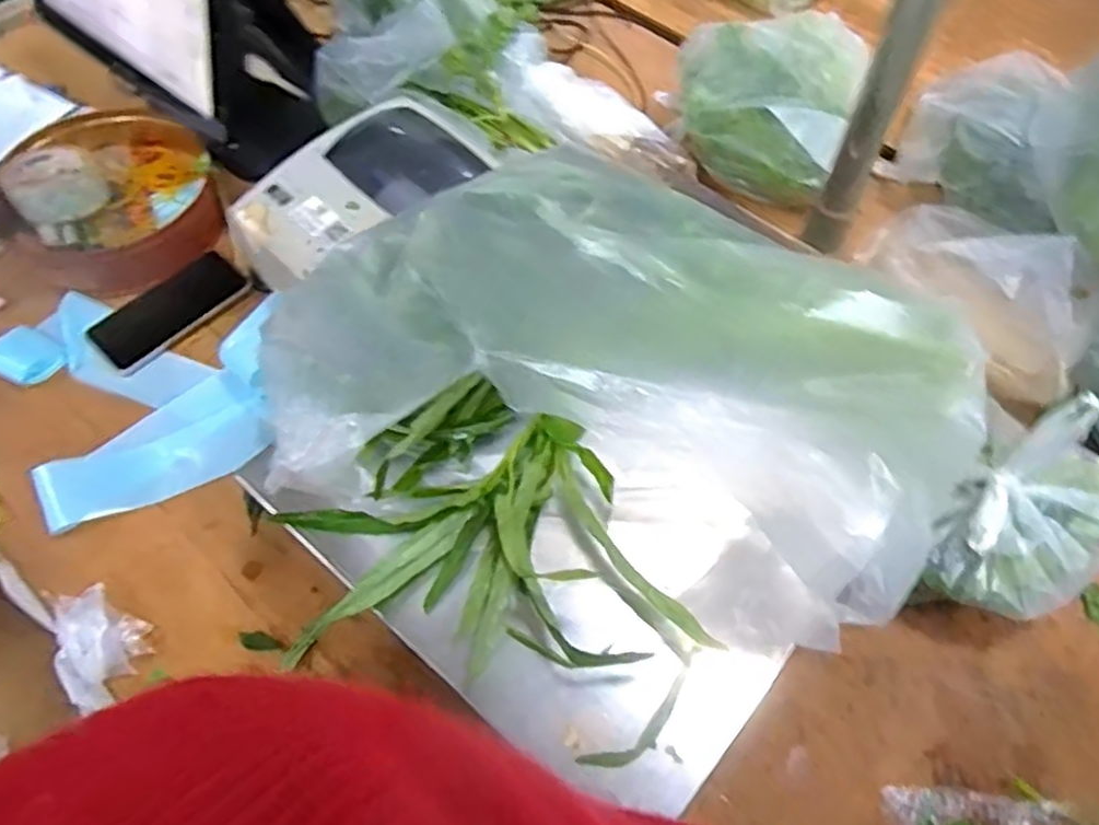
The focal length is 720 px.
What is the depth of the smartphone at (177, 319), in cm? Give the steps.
Edges: (102, 355), (235, 267)
Actual span parallel to the image plane ~ 17.1 cm
Span in pixels = sqrt((235 - 102)**2 + (355 - 267)**2) = 159 px
Depth = focal length * actual span / span in pixels = 720 * 17.1 / 159 = 77.4 cm
